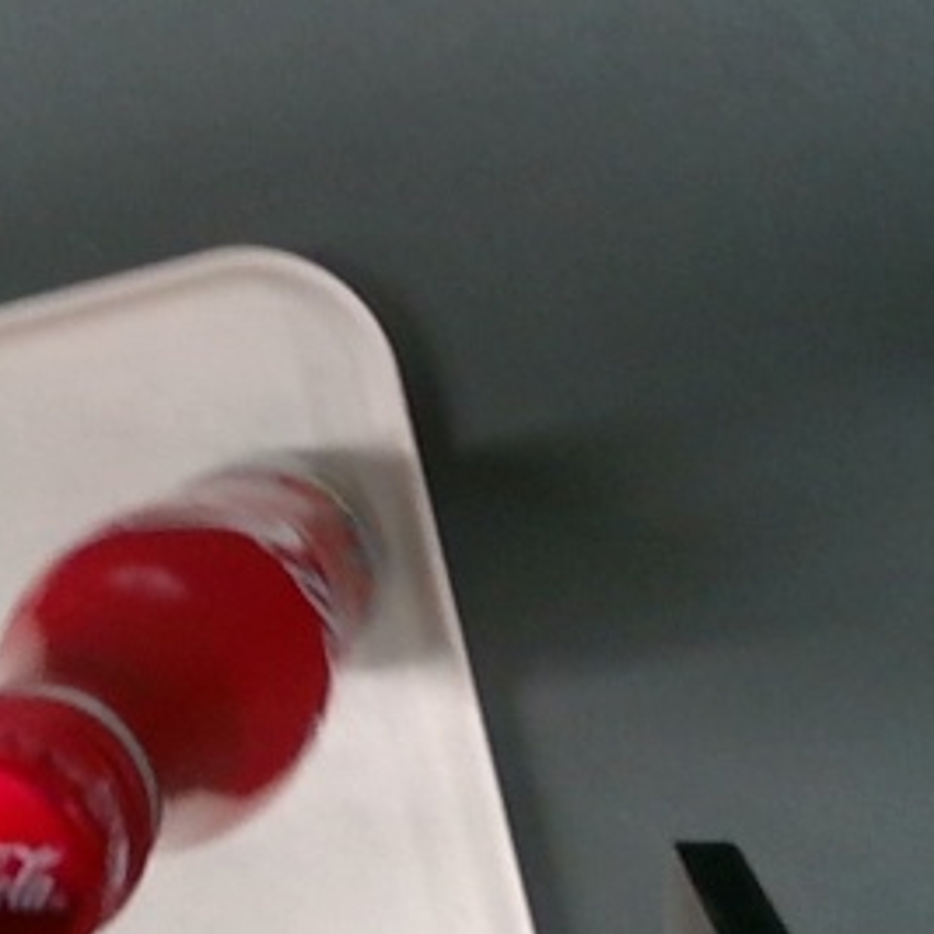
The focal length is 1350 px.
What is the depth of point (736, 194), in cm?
30.0
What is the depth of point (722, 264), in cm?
30.1
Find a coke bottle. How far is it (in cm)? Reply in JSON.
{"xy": [166, 659], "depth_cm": 17.3}
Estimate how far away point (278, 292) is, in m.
0.309
